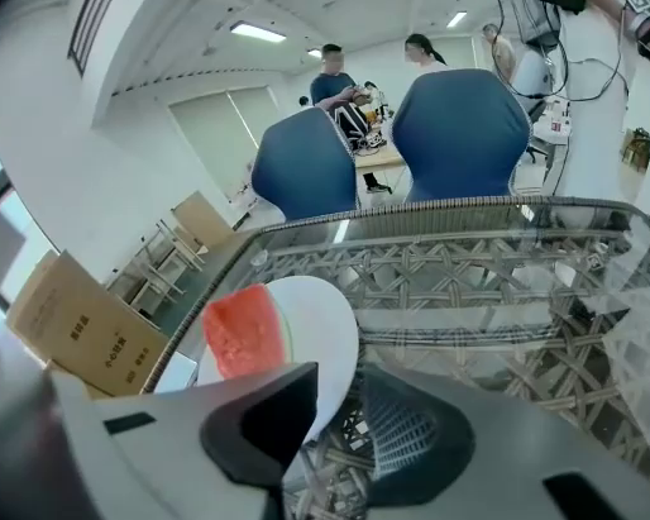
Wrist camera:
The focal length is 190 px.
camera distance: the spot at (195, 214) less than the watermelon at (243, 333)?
No
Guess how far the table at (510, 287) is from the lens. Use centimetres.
~11.2 centimetres
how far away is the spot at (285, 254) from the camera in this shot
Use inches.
~11.2 inches
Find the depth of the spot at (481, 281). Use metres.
~0.129 metres
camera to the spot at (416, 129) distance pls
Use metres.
~0.524 metres
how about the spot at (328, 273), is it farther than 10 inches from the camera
No
